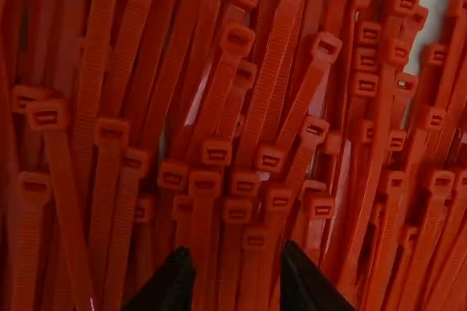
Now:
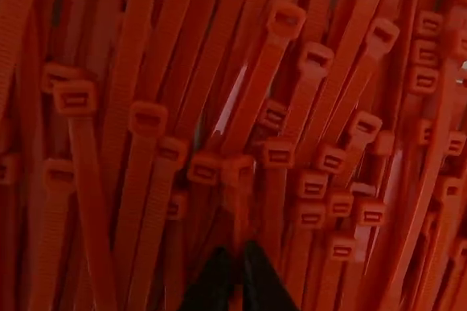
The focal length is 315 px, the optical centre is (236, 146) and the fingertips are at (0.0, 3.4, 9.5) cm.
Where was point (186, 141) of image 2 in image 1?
[148, 151]
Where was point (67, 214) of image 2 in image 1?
[43, 220]
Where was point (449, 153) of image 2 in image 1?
[392, 149]
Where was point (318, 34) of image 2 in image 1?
[268, 50]
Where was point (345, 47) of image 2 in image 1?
[293, 59]
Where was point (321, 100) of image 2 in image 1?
[274, 108]
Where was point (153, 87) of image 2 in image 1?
[116, 103]
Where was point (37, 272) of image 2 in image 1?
[17, 273]
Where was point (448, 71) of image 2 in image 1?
[385, 76]
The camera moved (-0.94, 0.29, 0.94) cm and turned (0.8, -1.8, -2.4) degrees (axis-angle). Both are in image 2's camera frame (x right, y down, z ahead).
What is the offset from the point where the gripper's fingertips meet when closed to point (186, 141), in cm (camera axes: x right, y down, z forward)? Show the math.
In image 1: (148, 151)
Lens distortion: small
Corrected for the turn = (148, 151) rotated by (-0.8, 1.8, 2.4) degrees = (158, 152)
Disparity in x = 158 − 186 = -28 px
Pixels from centre = 158 − 236 = -78 px
Depth = (focal length × move right − pixels from centre × move ahead) ÷ disparity = (315 × (-0.94) − (-78) × 0.94) ÷ (-28) = (-296.1 − (-73.32)) ÷ (-28) = -222.78 ÷ (-28) = 8.0 cm
Right of the camera = (x − centre x) × depth ÷ focal length = (186 − 236) × 8.0 ÷ 315 = -1.3 cm
Down from the camera = (y − centre y) × depth ÷ focal length = (141 − 146) × 8.0 ÷ 315 = -0.1 cm
Offset = (right, down, depth) − fingertips = (-1.3, -0.1, 8.0) − (0.0, 3.4, 9.5) = (-1.3, -3.5, -1.5) cm
If I closed now, would that point be between the fingertips? no
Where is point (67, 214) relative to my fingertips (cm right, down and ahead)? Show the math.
In image 1: (43, 220)
Lens distortion: small
Corrected for the turn = (43, 220) rotated by (-0.8, 1.8, 2.4) degrees = (53, 215)
Disparity in x = 53 − 67 = -14 px
Pixels from centre = 53 − 236 = -183 px
Depth = (focal length × move right − pixels from centre × move ahead) ÷ disparity = (315 × (-0.94) − (-183) × 0.94) ÷ (-14) = (-296.1 − (-172.02)) ÷ (-14) = -124.08 ÷ (-14) = 8.9 cm
Right of the camera = (x − centre x) × depth ÷ focal length = (67 − 236) × 8.9 ÷ 315 = -4.8 cm
Down from the camera = (y − centre y) × depth ÷ focal length = (214 − 146) × 8.9 ÷ 315 = 1.9 cm
Offset = (right, down, depth) − fingertips = (-4.8, 1.9, 8.9) − (0.0, 3.4, 9.5) = (-4.8, -1.5, -0.6) cm
If I closed now, would that point be between the fingertips? maybe
